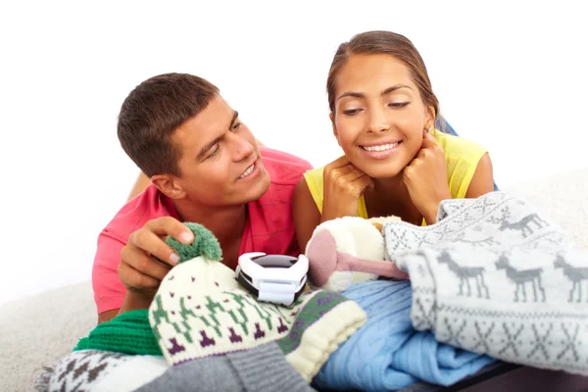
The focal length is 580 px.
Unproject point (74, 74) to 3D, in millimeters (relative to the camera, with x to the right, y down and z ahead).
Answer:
(-789, -436, 2094)

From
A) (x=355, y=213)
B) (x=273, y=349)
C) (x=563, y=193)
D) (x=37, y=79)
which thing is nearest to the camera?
(x=273, y=349)

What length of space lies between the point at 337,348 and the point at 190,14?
190 cm

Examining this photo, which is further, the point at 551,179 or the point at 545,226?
the point at 551,179

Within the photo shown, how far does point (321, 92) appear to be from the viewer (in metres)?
2.35

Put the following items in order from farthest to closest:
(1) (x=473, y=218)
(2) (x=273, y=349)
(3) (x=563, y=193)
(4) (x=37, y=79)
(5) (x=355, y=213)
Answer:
(4) (x=37, y=79) → (3) (x=563, y=193) → (5) (x=355, y=213) → (1) (x=473, y=218) → (2) (x=273, y=349)

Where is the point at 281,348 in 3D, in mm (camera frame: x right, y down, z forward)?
(-11, 137, 521)

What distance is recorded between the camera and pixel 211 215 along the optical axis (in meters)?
1.14

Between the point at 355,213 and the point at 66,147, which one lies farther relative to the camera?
the point at 66,147

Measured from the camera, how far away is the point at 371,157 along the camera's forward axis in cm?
100

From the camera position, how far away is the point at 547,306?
47 centimetres

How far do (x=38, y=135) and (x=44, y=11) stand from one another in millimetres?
433

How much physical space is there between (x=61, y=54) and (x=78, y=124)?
25cm

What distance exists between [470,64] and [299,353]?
6.65ft

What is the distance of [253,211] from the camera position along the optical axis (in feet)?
3.92

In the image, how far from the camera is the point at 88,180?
2.16m

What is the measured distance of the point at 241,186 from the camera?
1039 millimetres

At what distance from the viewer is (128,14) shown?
2.13 meters

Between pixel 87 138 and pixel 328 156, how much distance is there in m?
0.94

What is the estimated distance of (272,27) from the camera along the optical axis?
226 centimetres

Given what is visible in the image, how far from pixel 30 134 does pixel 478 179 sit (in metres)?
1.59

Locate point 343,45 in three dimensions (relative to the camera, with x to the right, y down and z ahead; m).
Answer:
(0.09, -0.28, 1.10)

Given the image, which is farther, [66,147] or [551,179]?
[66,147]
